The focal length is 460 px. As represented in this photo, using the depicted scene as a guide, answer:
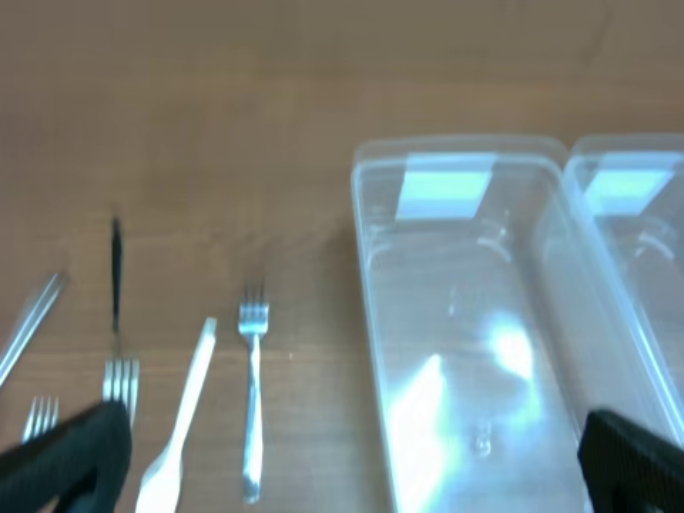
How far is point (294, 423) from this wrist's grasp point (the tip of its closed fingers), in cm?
29.4

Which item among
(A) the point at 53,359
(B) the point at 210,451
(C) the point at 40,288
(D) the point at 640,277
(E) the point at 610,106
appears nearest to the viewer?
(B) the point at 210,451

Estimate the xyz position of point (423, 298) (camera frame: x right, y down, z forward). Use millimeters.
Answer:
(77, 39, 433)

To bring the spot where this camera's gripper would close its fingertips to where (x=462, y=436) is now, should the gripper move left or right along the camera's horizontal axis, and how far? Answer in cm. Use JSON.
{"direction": "right", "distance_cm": 9.5}

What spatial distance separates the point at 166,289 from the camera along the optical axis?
0.427 meters

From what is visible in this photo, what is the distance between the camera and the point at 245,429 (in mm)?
365

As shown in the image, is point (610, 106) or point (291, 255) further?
point (610, 106)

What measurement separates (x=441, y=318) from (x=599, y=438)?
0.339 metres

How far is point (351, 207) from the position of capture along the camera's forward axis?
1.594 ft

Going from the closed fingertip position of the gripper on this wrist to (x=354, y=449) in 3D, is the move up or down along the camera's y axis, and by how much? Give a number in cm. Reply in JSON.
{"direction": "down", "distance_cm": 11.7}

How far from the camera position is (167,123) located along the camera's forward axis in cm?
53.8

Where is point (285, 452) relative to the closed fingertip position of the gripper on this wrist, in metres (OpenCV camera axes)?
(-0.046, 0.117, 0.263)

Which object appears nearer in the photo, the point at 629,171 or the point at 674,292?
the point at 629,171

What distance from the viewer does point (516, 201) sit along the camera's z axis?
16.22 inches

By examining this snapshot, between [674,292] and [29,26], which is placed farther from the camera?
[29,26]

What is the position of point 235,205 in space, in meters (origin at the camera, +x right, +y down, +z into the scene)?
(-0.108, -0.052, 0.480)

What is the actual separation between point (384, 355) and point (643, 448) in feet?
1.091

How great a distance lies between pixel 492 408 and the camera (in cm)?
38.1

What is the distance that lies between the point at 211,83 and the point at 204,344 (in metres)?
0.343

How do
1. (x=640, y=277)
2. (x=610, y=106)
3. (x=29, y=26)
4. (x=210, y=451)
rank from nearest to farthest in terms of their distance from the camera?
1. (x=210, y=451)
2. (x=640, y=277)
3. (x=29, y=26)
4. (x=610, y=106)

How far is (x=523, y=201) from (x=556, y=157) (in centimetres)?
17.0

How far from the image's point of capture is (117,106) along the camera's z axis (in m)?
0.549

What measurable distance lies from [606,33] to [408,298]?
0.437 meters

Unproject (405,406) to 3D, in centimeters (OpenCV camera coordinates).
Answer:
(5.3, 12.4, 37.9)

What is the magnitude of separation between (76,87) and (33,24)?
0.254ft

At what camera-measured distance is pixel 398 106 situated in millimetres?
571

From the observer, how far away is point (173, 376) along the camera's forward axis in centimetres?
38.5
